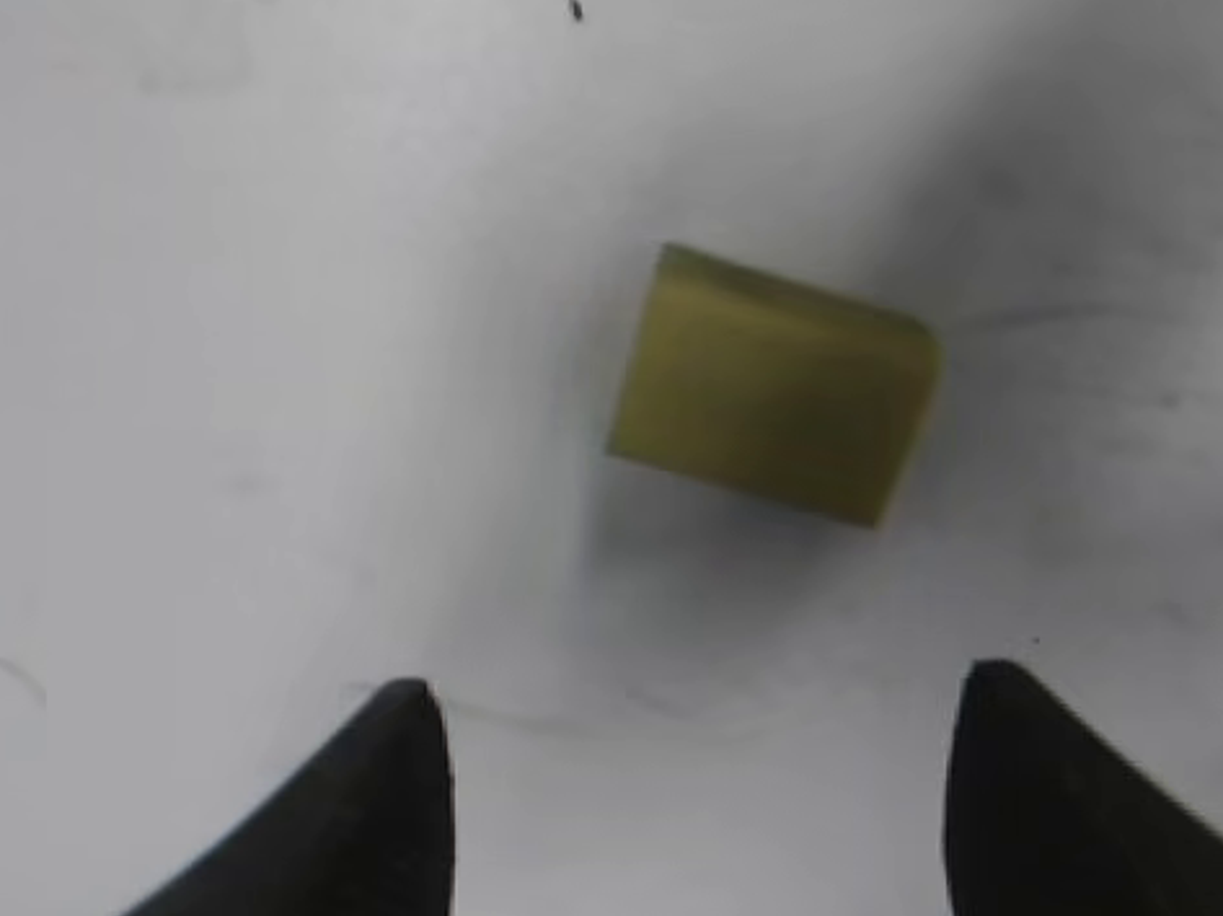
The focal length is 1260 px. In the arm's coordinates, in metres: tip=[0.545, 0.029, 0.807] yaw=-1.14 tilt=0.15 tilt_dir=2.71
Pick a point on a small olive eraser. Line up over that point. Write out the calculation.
Small olive eraser: pixel (787, 392)
Spot straight below the gripper: (732, 560)
Error right in the picture ~ 0.005 m
Error up in the picture ~ 0.028 m
Picture right, in the arm's axes = (cos(yaw), sin(yaw)) = (cos(-1.14), sin(-1.14)) = (0.418, -0.909)
Picture up, in the arm's axes = (-sin(yaw), cos(yaw)) = (0.909, 0.418)
Move = error right * picture right + error up * picture up = 0.005 * (0.418, -0.909) + 0.028 * (0.909, 0.418) = (0.028, 0.007) m
Goal = tip + move = (0.545, 0.029) + (0.028, 0.007) = (0.573, 0.036) m
Distance to move = sqrt(0.028**2 + 0.007**2) = 0.029 m
Lined up already (within 0.02 m)? 0.029 >= 0.02, so no
